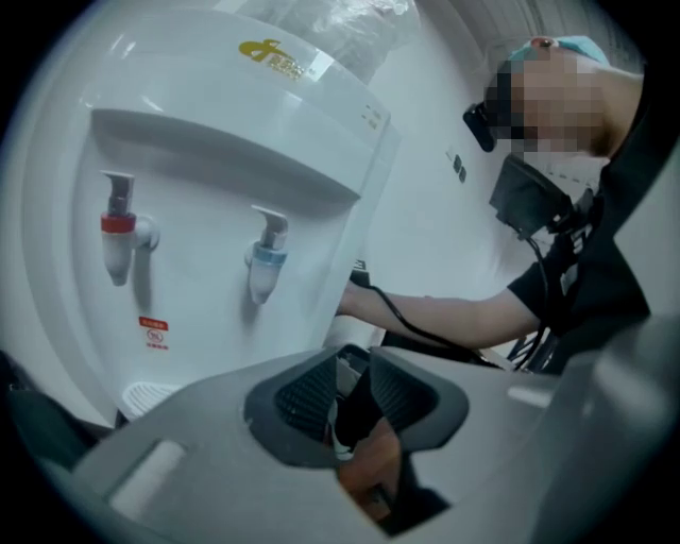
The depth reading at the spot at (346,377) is 0.616 meters.
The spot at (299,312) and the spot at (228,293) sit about 0.081 meters from each other.
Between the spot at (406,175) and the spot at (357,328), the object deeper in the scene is the spot at (357,328).
